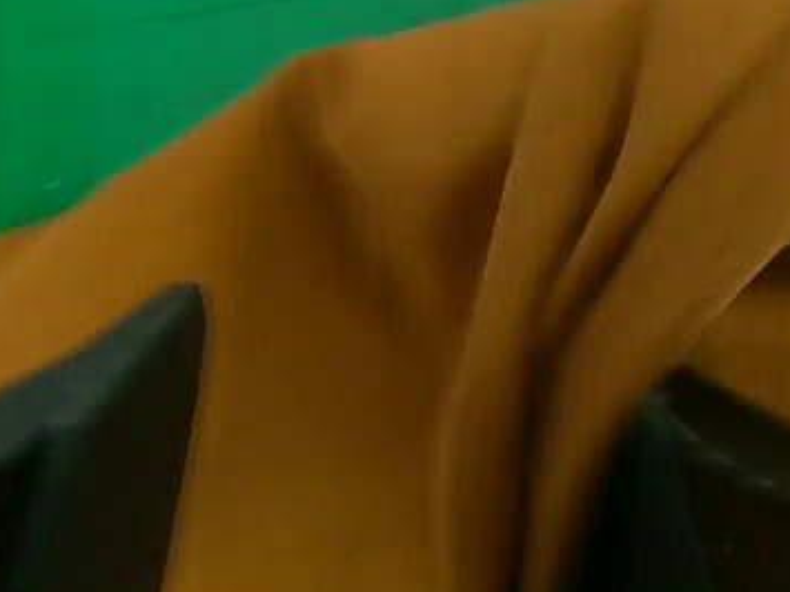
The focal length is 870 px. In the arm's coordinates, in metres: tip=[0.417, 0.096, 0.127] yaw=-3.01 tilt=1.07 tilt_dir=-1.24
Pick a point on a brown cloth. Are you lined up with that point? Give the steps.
Brown cloth: at (524, 326)
Spot straight below the gripper: (379, 306)
Offset right in the image ≈ 0.033 m
Offset up in the image ≈ -0.004 m
Image right, in the arm's axes = (cos(yaw), sin(yaw)) = (cos(-3.01), sin(-3.01)) = (-0.991, -0.131)
Image up, in the arm's axes = (-sin(yaw), cos(yaw)) = (0.131, -0.991)
Move = offset right * image right + offset up * image up = 0.033 * (-0.991, -0.131) + (-0.004) * (0.131, -0.991) = (-0.033, 0.000) m
New position = tip + move = (0.417, 0.096) + (-0.033, 0.000) = (0.384, 0.096) m
Length of the move = sqrt((-0.033)^2 + 0.000^2) = 0.033 m
Lined up (within 0.02 m)? 0.033 >= 0.02, so no
